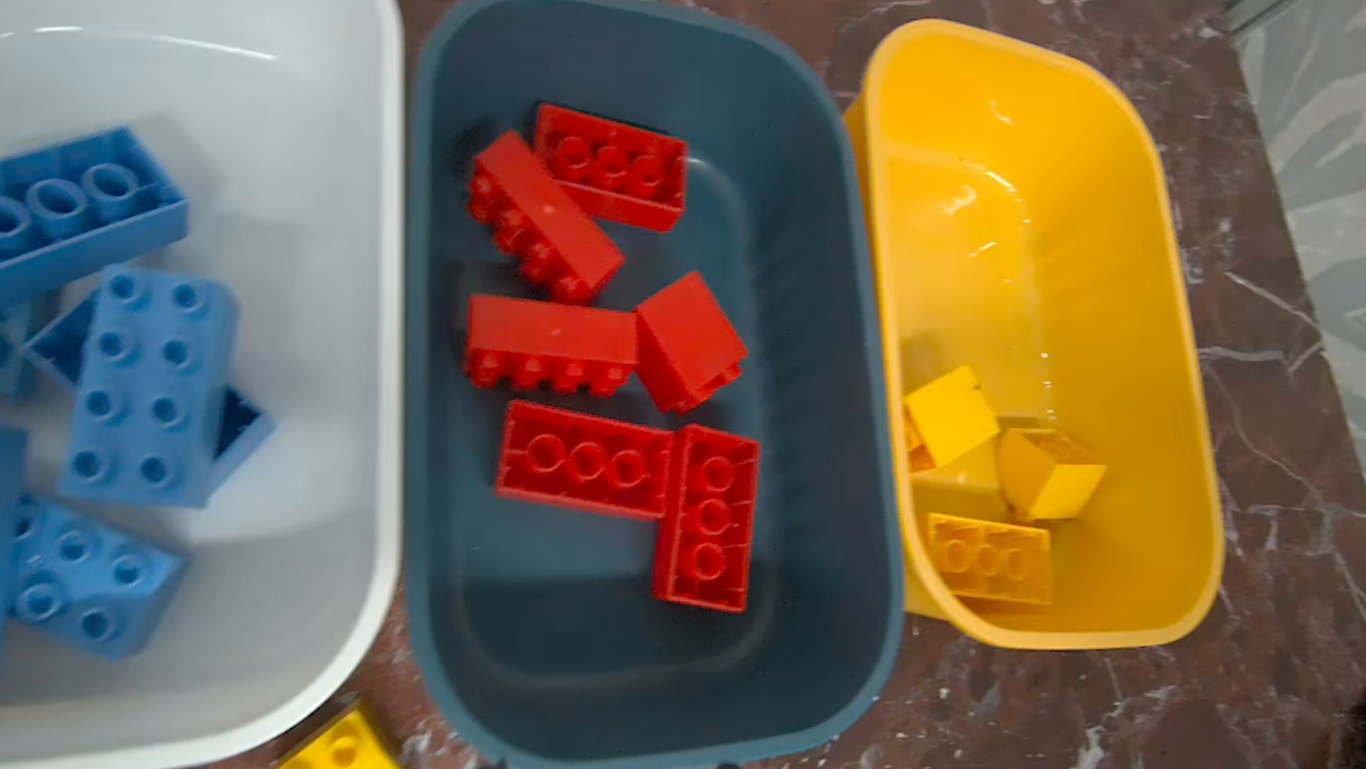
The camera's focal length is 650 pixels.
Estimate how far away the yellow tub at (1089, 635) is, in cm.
26.0
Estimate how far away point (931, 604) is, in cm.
23.6
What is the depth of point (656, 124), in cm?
28.6
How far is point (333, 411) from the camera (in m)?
0.24
